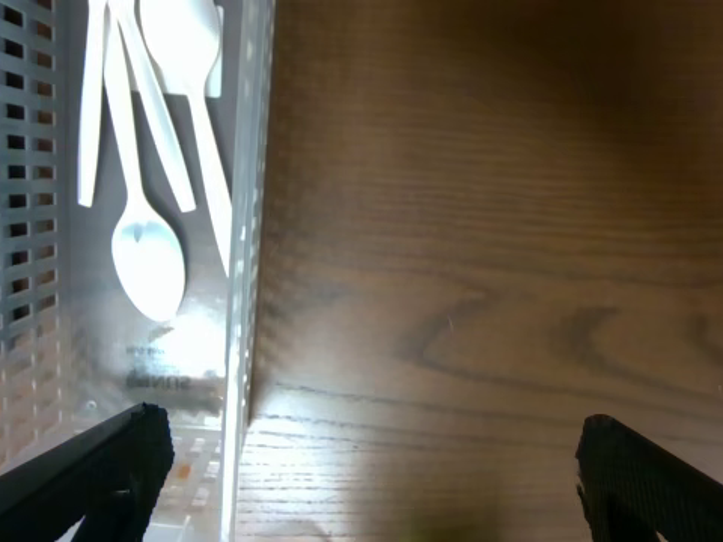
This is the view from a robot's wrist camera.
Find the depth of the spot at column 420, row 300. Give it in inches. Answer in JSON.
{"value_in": 11.1}
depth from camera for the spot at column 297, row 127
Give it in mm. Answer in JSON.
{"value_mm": 261}
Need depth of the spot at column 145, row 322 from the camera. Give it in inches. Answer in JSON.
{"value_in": 10.9}
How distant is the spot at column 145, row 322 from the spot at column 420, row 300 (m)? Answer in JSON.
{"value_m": 0.156}
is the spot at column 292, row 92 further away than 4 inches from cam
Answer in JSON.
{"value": true}
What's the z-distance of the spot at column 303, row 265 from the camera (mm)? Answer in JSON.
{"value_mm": 275}
